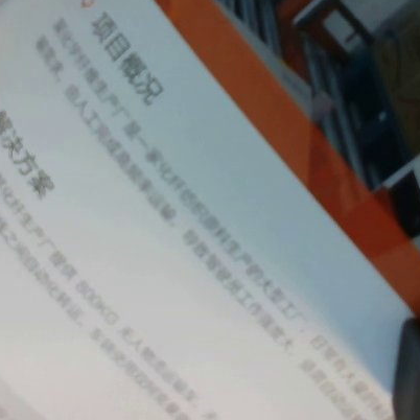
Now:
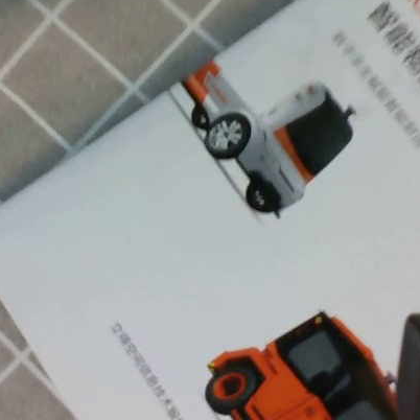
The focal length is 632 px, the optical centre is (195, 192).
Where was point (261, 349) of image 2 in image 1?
out of view
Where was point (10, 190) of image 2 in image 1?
out of view
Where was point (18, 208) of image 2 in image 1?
out of view
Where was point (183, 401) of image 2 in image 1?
out of view
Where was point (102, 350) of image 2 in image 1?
out of view
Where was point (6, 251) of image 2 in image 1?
out of view
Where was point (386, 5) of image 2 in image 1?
out of view
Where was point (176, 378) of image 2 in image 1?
out of view
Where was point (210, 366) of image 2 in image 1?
out of view
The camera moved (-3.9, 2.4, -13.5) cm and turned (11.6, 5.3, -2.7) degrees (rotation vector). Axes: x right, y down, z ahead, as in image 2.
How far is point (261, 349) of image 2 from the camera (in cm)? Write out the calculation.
Same point in image 1: out of view, so can't triangulate
Depth ≈ 25.2 cm
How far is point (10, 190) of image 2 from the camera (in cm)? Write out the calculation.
Same point in image 1: out of view, so can't triangulate
Depth ≈ 27.9 cm
